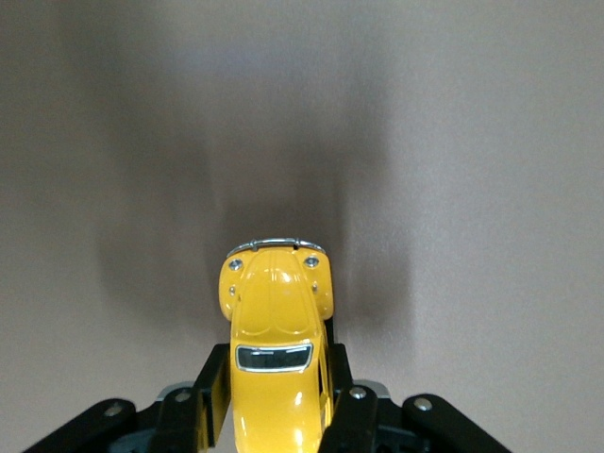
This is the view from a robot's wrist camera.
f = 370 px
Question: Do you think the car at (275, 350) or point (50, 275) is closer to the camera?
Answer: the car at (275, 350)

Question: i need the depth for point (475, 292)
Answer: 0.161 m

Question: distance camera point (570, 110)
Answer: 0.147 m

